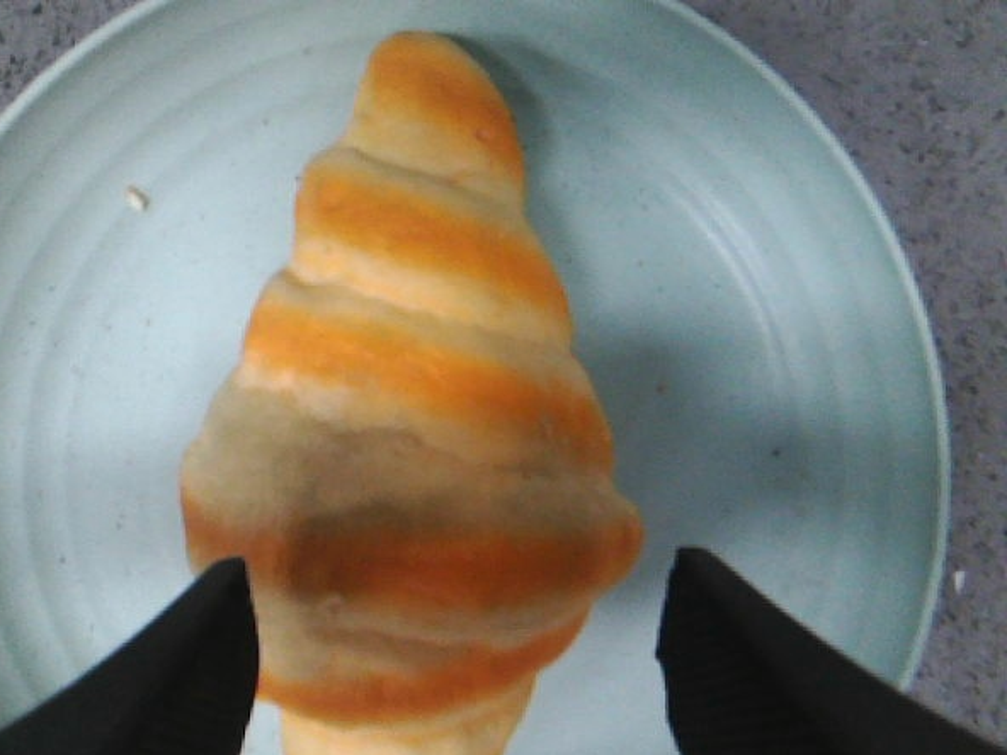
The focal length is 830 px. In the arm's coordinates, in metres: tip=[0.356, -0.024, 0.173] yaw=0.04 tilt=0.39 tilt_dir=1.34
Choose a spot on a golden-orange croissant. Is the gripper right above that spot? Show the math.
Golden-orange croissant: at (400, 458)
Where the gripper would land: (463, 594)
Gap right in the image: about -0.009 m
Gap up in the image: about 0.021 m
Image right, in the arm's axes = (cos(yaw), sin(yaw)) = (cos(0.04), sin(0.04)) = (0.999, 0.040)
Image up, in the arm's axes = (-sin(yaw), cos(yaw)) = (-0.040, 0.999)
Move = gap right * image right + gap up * image up = -0.009 * (0.999, 0.040) + 0.021 * (-0.040, 0.999) = (-0.010, 0.021) m
Goal = tip + move = (0.356, -0.024) + (-0.010, 0.021) = (0.346, -0.003) m
Length of the move = sqrt((-0.010)^2 + 0.021^2) = 0.023 m
Lined up (within 0.02 m)? 0.023 >= 0.02, so no
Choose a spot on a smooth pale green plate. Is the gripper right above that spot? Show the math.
Smooth pale green plate: at (756, 347)
Where the gripper would land: (463, 594)
Gap right in the image: about 0.073 m
Gap up in the image: about 0.040 m
Image right, in the arm's axes = (cos(yaw), sin(yaw)) = (cos(0.04), sin(0.04)) = (0.999, 0.040)
Image up, in the arm's axes = (-sin(yaw), cos(yaw)) = (-0.040, 0.999)
Move = gap right * image right + gap up * image up = 0.073 * (0.999, 0.040) + 0.040 * (-0.040, 0.999) = (0.071, 0.043) m
Goal = tip + move = (0.356, -0.024) + (0.071, 0.043) = (0.427, 0.019) m
Length of the move = sqrt(0.071^2 + 0.043^2) = 0.083 m
Lined up (within 0.02 m)? 0.083 >= 0.02, so no
